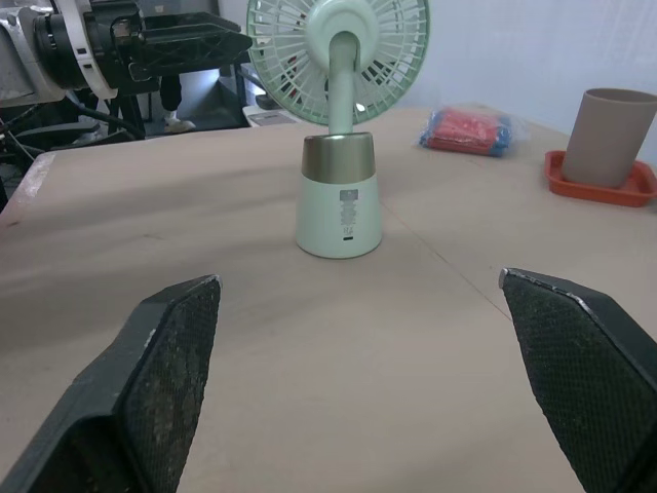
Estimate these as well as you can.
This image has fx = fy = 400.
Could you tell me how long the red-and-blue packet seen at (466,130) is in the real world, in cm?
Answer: Somewhere around 11.5 centimetres.
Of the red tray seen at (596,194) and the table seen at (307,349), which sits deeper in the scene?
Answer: The red tray, it's more distant.
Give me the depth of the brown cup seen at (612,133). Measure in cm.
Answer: Approximately 41.1 centimetres.
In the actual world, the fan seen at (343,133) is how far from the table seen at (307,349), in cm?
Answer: That's roughly 16.2 centimetres.
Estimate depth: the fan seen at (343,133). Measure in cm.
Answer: Estimated at 30.6 centimetres.
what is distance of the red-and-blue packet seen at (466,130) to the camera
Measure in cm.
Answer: Roughly 56.1 centimetres from the viewpoint.
